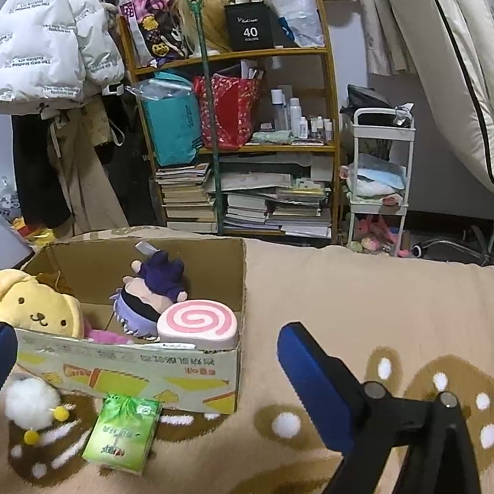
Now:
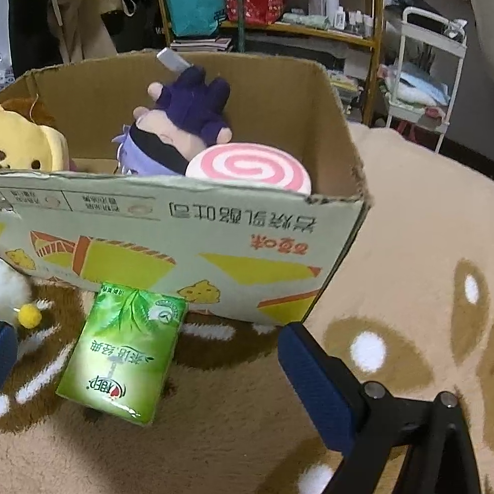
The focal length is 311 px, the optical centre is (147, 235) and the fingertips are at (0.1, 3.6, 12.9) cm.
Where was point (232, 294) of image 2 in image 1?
[185, 397]
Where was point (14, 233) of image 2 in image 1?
[51, 363]
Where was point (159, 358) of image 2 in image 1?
[143, 434]
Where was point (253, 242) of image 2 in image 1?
[186, 370]
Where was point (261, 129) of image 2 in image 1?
[210, 283]
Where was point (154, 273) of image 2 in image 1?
[137, 387]
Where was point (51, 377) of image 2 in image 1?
[76, 451]
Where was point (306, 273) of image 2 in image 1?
[221, 383]
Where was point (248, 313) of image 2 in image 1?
[199, 407]
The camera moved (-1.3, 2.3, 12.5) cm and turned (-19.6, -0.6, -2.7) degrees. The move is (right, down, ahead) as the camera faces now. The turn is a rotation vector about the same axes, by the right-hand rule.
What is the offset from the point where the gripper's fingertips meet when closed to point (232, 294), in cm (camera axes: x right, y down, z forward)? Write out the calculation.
Same point in image 1: (185, 397)
Lens distortion: significant, but it mostly cancels in the depth
Without the rotation = (185, 397) rotated by (19.6, 0.6, 2.7) degrees = (180, 280)
Shift in x = 180 − 232 = -52 px
Pixels from centre = 180 − 147 = 33 px
Depth = (focal length × move right − pixels from centre × move ahead) ÷ shift = (311 × (-1.3) − 33 × 12.5) ÷ (-52) = (-404.3 − 412.5) ÷ (-52) = -816.8 ÷ (-52) = 15.7 cm
Right of the camera ≈ 4.5 cm
Down from the camera ≈ 3.1 cm
Offset = (right, down, depth) − fingertips = (4.5, 3.1, 15.7) − (0.1, 3.6, 12.9) = (4.4, -0.5, 2.8) cm
If I closed now, would that point be between the fingertips? no
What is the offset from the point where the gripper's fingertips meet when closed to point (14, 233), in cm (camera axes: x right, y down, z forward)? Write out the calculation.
Same point in image 1: (51, 363)
Lens distortion: too large to triangulate
Depth ≈ 17.9 cm
Right of the camera ≈ -8.2 cm
Down from the camera ≈ -0.1 cm
Offset = (right, down, depth) − fingertips = (-8.2, -0.1, 17.9) − (0.1, 3.6, 12.9) = (-8.3, -3.7, 5.0) cm
If I closed now, would that point be between the fingertips? no
